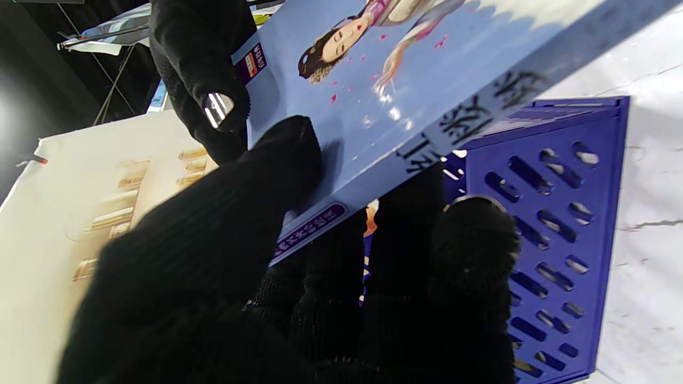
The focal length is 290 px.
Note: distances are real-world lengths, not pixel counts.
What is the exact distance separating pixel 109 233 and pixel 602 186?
99.5cm

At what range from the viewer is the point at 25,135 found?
8.483 feet

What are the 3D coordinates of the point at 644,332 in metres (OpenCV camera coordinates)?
(0.250, 0.104, 0.225)

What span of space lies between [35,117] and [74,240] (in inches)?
118.27

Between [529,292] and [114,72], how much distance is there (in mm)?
5090

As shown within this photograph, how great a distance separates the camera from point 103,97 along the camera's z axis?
12.265 ft

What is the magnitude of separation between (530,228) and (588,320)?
0.388 ft

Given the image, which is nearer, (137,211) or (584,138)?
(584,138)

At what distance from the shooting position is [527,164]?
21.3cm

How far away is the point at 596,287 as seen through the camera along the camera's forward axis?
0.813ft

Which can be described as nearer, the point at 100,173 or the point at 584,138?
the point at 584,138

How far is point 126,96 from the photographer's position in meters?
3.950

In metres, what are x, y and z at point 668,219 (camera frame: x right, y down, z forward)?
(0.230, 0.012, 0.193)

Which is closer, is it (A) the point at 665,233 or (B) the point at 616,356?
(A) the point at 665,233

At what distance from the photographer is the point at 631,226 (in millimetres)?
218

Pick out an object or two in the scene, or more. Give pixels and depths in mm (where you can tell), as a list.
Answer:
- book [395,80]
- holder [560,224]: 229 mm

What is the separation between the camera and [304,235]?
0.112 m

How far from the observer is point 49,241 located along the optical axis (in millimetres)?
792
